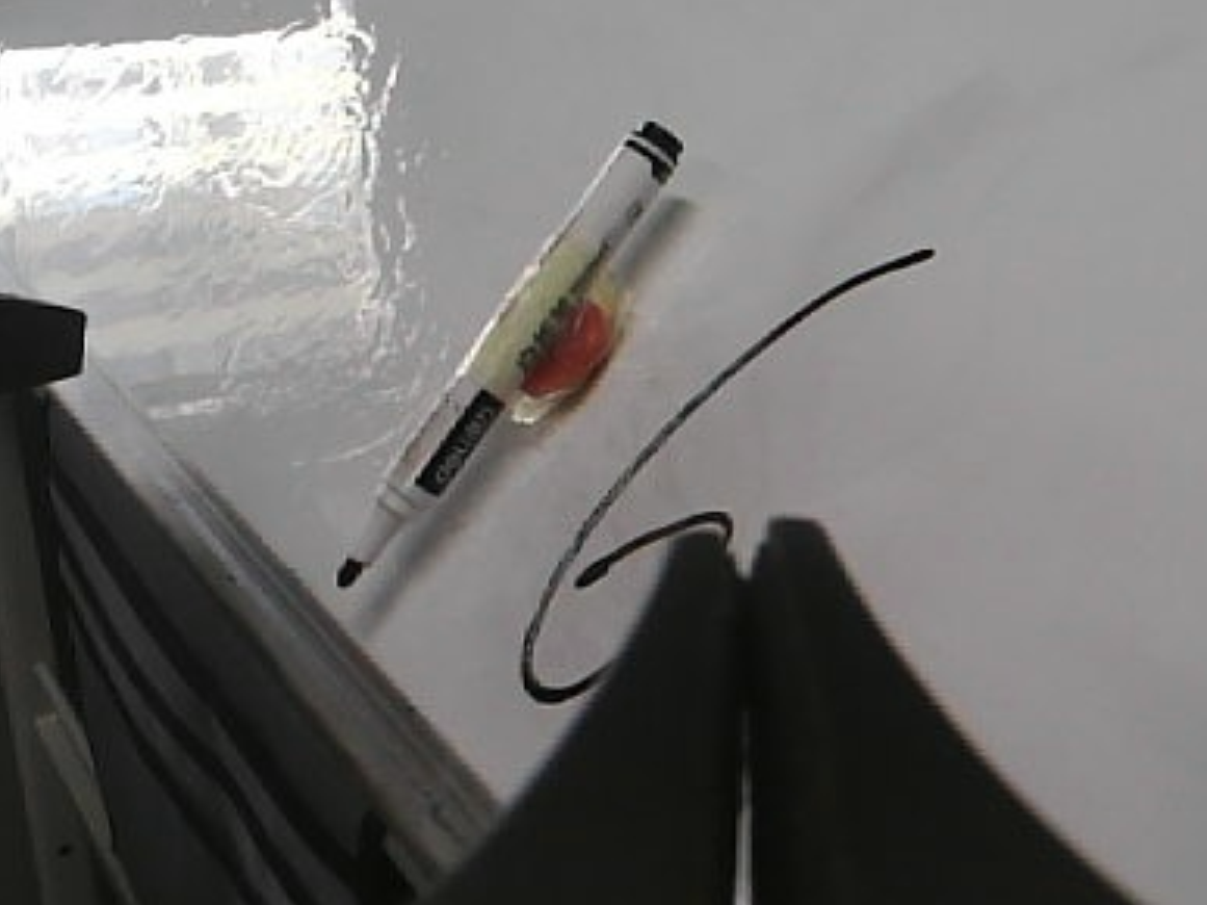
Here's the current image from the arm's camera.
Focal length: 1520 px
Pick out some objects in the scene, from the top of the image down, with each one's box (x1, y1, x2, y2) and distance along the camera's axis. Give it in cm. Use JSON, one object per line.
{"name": "white marker pen", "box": [337, 122, 683, 590], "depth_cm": 38.3}
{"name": "red round object", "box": [521, 300, 614, 399], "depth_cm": 38.9}

